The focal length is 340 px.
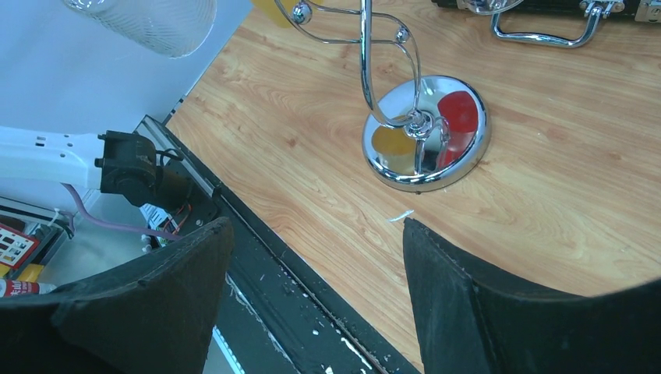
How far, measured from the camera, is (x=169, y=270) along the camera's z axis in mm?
91

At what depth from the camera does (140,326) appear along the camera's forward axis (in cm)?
7.8

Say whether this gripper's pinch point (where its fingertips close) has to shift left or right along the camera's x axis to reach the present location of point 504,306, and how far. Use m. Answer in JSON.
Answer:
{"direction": "right", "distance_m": 0.038}

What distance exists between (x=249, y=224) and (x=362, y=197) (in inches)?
6.98

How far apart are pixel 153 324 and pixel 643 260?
0.34 m

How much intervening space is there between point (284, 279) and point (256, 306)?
5.1 cm

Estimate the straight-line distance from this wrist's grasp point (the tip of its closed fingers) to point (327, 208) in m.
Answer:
0.28

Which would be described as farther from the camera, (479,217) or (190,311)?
(479,217)

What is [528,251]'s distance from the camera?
301 mm

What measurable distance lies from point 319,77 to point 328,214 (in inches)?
9.17

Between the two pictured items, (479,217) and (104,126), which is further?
(104,126)

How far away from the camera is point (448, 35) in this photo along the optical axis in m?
0.44

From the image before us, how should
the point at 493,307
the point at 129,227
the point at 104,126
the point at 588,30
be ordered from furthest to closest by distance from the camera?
the point at 104,126
the point at 129,227
the point at 588,30
the point at 493,307

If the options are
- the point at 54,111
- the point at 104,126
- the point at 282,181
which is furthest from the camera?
the point at 104,126

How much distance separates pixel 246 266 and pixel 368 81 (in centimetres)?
30.0

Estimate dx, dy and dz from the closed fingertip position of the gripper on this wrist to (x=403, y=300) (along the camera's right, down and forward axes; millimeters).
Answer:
(83, 99, 190)

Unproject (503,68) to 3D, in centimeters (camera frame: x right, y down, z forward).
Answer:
(20.2, -13.3, 38.0)

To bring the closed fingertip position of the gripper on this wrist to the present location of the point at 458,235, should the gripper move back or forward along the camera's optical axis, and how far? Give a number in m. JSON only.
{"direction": "forward", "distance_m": 0.187}

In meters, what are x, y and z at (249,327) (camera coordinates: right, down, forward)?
(-0.097, 0.177, 0.414)

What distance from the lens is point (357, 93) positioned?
476mm

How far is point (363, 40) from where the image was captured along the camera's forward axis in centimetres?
26.7

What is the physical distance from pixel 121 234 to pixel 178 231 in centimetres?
17.0

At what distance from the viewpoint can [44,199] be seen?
71.7cm

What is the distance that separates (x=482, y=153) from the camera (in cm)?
35.1

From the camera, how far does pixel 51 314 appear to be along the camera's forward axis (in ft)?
0.17

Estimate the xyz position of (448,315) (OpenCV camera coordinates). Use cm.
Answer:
(3.2, 3.5, 8.8)

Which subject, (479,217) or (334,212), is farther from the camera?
(334,212)
